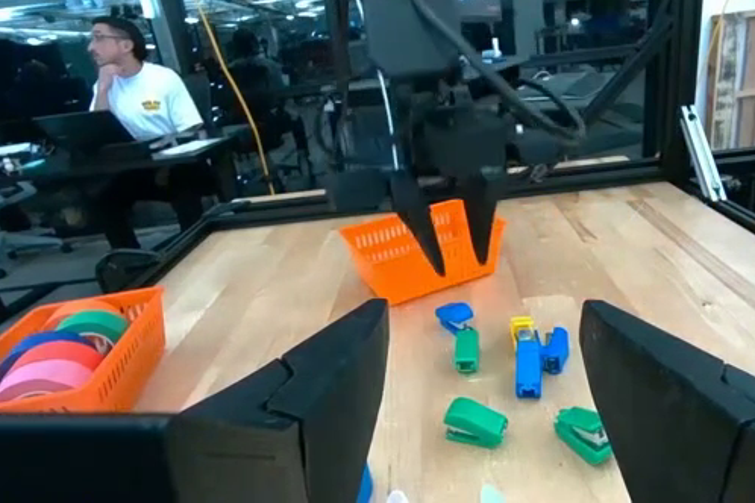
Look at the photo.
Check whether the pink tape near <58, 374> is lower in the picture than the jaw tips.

yes

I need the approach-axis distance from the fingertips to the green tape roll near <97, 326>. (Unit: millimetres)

approximately 256 millimetres

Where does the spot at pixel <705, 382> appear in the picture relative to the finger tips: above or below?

below

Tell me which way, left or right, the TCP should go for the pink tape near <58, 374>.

left

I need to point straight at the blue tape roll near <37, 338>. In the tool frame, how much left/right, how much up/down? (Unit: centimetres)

32.4 centimetres to the left, then 14.9 centimetres down

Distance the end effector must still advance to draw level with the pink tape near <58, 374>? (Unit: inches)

approximately 7.4 inches

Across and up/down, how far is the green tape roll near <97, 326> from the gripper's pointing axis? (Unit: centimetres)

29.4 centimetres to the left, then 15.3 centimetres down

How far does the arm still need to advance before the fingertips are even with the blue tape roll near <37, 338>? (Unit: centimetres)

approximately 23.1 centimetres

